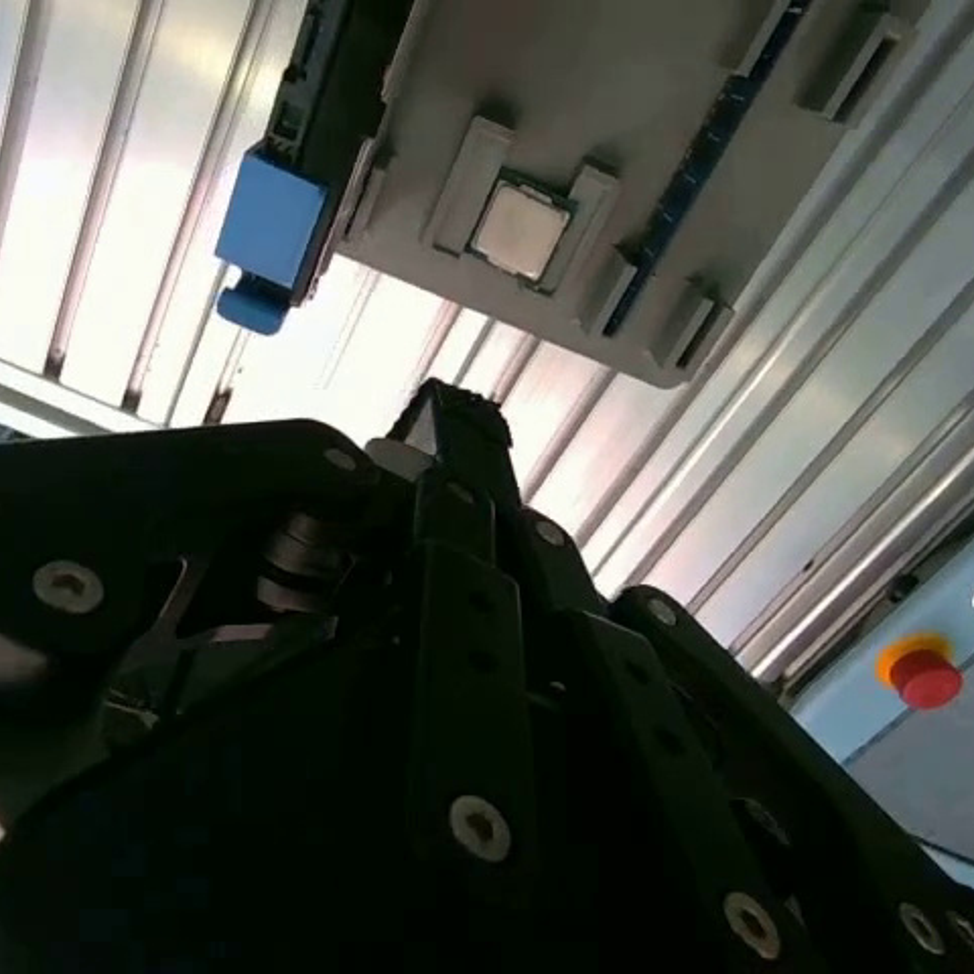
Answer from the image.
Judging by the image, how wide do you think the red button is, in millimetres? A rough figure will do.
32 millimetres
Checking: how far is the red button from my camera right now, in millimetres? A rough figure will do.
389 millimetres
